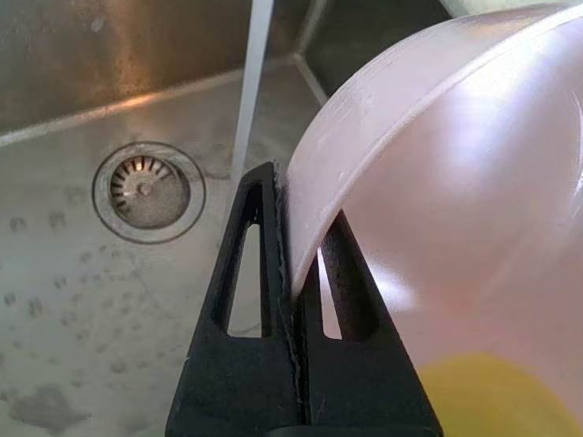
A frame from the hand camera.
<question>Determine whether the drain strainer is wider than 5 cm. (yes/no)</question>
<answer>Yes</answer>
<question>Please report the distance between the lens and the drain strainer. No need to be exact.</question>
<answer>It's 53 cm away.</answer>
